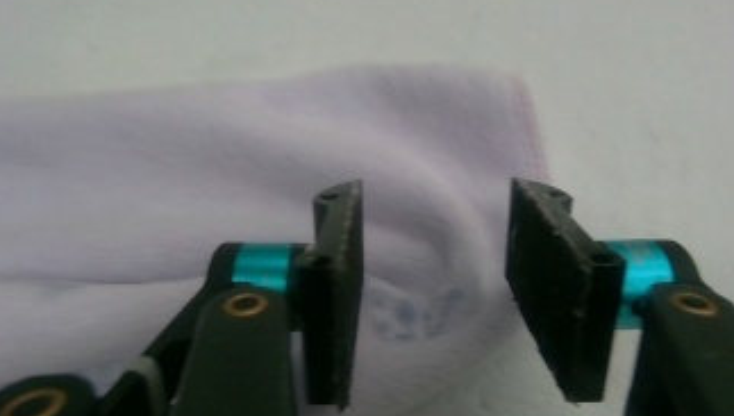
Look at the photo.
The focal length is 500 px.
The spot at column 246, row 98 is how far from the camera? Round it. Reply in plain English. The estimated depth of the spot at column 246, row 98 from the camera is 0.13 metres.
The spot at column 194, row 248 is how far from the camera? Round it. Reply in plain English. The estimated depth of the spot at column 194, row 248 from the camera is 0.11 metres.
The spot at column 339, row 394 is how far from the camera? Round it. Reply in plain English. The estimated depth of the spot at column 339, row 394 from the camera is 0.08 metres.
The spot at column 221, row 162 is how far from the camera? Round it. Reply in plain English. The estimated depth of the spot at column 221, row 162 from the camera is 0.12 metres.
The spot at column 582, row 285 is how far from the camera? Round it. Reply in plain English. The estimated depth of the spot at column 582, row 285 from the camera is 0.07 metres.
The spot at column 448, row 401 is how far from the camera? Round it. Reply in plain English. The estimated depth of the spot at column 448, row 401 from the camera is 0.12 metres.
